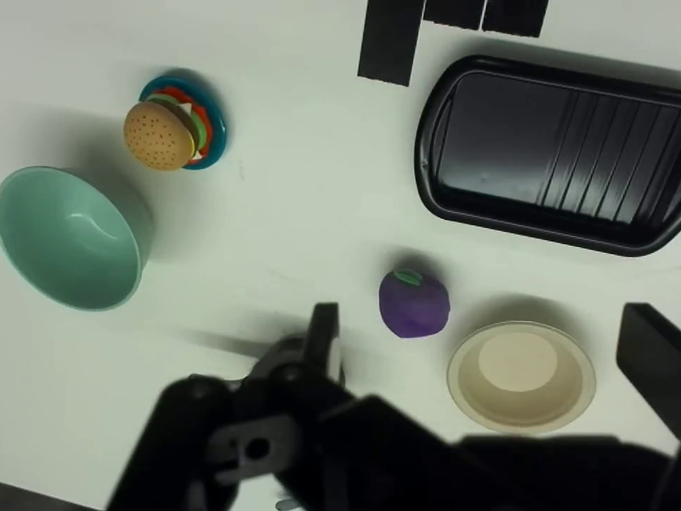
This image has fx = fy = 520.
The estimated depth of the point at (516, 431) from the camera is 59.3 cm.
Comparing the point at (70, 135) and the toy near (415, 303), the smaller distance from the camera belongs to the toy near (415, 303).
The plate near (521, 375) is at a depth of 59.9 cm.
The real-world distance between the point at (70, 135) and the plate near (521, 375) is approximately 58.3 cm.
Compared with the point at (108, 22), the point at (80, 245) is farther from the lens by 11.9 cm.
Between the point at (162, 253) and the point at (529, 116), the one more in the foreground is the point at (529, 116).
The estimated depth of the point at (119, 157) from the camera is 60.4 cm.
As the crow flies, the point at (529, 116) to the toy near (415, 303) is 20.8 cm.
